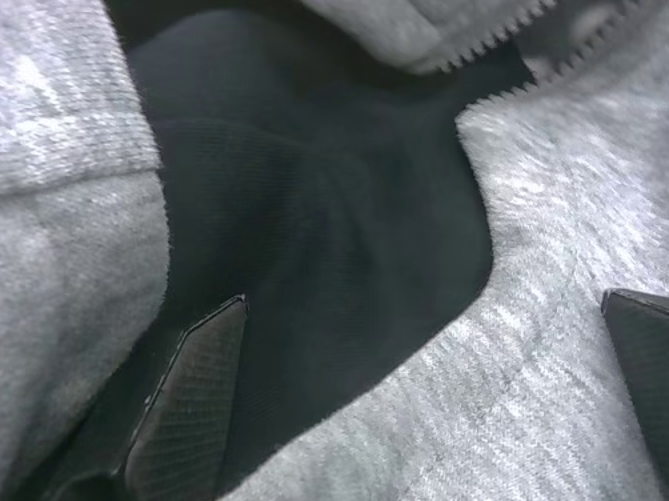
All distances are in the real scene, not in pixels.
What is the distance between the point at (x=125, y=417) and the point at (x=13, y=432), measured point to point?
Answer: 1.2 centimetres
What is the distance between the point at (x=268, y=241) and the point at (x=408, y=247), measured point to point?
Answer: 3.1 centimetres
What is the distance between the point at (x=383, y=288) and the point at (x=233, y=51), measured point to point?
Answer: 6.2 centimetres
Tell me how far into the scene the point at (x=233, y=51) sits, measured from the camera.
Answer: 11.9 centimetres
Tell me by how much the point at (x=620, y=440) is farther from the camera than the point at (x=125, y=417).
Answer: 2.5 centimetres
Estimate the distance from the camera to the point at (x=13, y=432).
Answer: 6.0 centimetres
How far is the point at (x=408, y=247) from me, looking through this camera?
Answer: 11.8 centimetres
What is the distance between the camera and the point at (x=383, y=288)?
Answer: 11.3 centimetres
